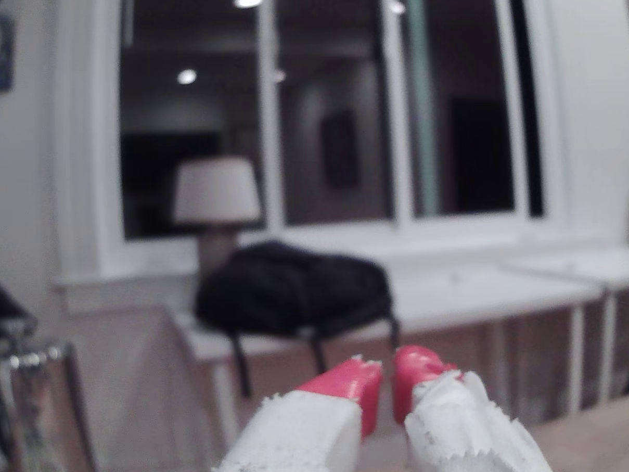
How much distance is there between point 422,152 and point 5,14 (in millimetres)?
1425

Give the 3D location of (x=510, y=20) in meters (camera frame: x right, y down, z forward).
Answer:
(0.714, -0.795, 2.150)

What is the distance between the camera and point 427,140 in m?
2.081

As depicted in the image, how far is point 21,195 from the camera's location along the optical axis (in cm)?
166.4

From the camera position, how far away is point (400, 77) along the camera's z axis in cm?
203.8

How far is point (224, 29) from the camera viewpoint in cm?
184.3

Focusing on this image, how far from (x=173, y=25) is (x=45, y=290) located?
0.867 meters

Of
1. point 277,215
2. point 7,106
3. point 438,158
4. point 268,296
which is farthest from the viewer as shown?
point 438,158

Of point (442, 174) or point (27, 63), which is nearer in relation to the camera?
point (27, 63)

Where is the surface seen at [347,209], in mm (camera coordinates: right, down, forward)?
(102, -81, 2017)

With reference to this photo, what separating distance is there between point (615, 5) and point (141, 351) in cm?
217.8

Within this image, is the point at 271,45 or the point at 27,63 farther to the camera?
the point at 271,45

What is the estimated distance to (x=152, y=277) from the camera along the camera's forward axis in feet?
5.854

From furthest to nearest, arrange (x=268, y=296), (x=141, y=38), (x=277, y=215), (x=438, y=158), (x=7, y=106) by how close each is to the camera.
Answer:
(x=438, y=158) > (x=277, y=215) > (x=141, y=38) > (x=7, y=106) > (x=268, y=296)

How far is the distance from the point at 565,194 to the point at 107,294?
1572 millimetres

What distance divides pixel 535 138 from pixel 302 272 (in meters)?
1.221

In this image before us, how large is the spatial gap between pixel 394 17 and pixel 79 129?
3.511 feet

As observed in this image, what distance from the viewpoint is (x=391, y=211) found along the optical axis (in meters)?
2.064

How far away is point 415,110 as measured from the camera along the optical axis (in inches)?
81.11

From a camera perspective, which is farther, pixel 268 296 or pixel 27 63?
pixel 27 63

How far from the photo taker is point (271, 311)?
1405mm

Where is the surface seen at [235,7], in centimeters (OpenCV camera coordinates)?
(-24.5, -70.0, 184.9)

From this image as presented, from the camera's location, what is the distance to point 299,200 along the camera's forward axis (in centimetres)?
196.6
